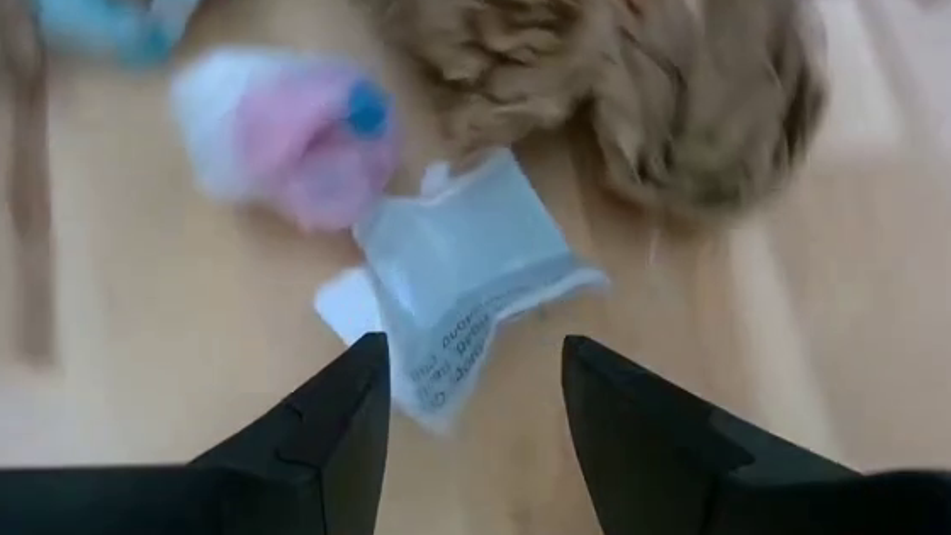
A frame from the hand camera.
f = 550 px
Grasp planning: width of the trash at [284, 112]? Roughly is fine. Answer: around 5 centimeters
